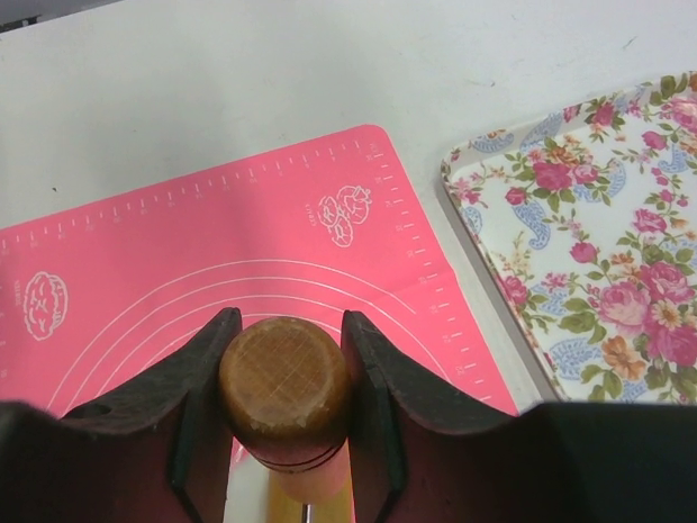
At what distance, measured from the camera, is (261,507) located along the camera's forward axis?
9.92 inches

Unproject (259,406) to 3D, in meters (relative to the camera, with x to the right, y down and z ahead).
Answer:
(-0.017, 0.028, 0.092)

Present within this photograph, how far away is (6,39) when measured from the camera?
38.3cm

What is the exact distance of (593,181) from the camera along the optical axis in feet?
1.119

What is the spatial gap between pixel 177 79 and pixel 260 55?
6.8 cm

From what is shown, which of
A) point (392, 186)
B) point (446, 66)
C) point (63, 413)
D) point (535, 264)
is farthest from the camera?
point (446, 66)

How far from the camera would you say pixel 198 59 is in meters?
0.379

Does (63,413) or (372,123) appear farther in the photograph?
(372,123)

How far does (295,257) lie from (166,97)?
16.9 cm

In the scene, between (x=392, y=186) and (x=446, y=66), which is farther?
(x=446, y=66)

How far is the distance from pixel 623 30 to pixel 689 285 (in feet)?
0.704

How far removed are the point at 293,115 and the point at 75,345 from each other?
0.715 feet

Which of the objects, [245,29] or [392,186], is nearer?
[392,186]

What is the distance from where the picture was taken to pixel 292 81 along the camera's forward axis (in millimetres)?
372

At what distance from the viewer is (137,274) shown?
0.304 metres

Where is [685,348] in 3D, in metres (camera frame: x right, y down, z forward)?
(0.192, 0.050, 0.298)

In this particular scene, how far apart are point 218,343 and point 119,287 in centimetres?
22.3

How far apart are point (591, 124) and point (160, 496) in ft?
1.246

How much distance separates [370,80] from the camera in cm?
37.5

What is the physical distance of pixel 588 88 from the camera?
1.242ft

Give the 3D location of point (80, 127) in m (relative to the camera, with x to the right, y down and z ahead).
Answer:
(-0.202, -0.101, 0.349)

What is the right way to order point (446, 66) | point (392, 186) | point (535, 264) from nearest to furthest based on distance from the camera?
point (535, 264) → point (392, 186) → point (446, 66)

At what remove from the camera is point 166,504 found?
0.064 meters
